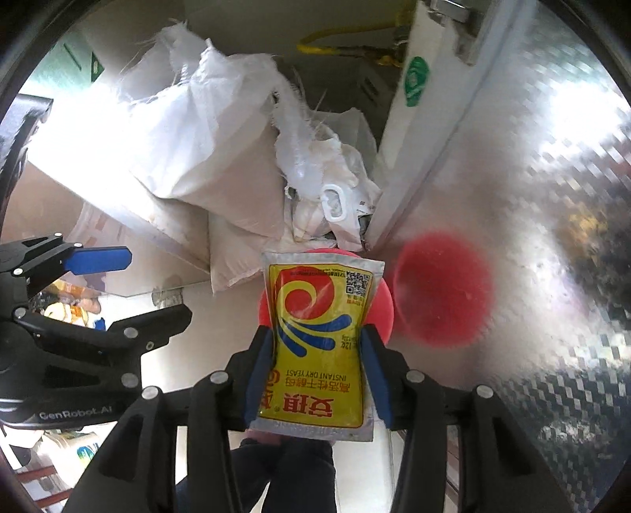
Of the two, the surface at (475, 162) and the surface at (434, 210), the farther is the surface at (434, 210).
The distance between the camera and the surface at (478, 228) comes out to 13.9 cm.
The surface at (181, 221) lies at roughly 36.8 cm from the camera.
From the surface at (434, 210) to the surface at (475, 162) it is 7.6 cm.
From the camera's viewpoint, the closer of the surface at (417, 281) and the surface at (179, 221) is the surface at (417, 281).
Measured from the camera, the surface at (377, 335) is 10.3 cm away.
